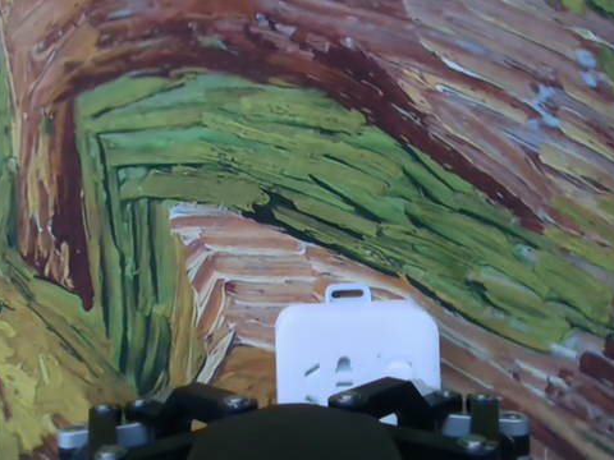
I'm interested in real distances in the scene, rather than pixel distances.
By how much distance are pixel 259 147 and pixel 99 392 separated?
5.68 inches

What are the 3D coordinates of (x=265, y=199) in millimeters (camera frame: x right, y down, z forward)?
(-21, -15, 286)

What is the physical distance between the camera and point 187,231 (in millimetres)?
285

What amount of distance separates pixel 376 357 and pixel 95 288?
0.459 feet

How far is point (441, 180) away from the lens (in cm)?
29.0

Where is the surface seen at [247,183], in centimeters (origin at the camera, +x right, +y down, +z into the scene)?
(-2.9, -2.3, 28.5)

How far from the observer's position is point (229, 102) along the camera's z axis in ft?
0.928

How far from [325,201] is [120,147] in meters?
0.103

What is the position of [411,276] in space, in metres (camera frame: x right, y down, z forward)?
(0.052, 0.023, 0.291)

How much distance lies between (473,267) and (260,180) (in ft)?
0.381

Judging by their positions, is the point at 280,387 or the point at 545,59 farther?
the point at 545,59

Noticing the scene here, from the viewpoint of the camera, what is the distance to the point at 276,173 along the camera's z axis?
286 mm

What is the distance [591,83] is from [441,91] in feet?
0.250

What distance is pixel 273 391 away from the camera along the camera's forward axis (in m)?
0.290

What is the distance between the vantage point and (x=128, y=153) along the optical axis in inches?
11.08

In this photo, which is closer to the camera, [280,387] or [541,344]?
[280,387]

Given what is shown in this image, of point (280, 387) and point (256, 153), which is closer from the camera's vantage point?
point (280, 387)

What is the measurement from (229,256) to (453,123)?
0.130m

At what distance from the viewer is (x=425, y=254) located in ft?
0.951

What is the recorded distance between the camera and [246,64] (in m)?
0.283

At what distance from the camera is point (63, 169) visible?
28.0 cm
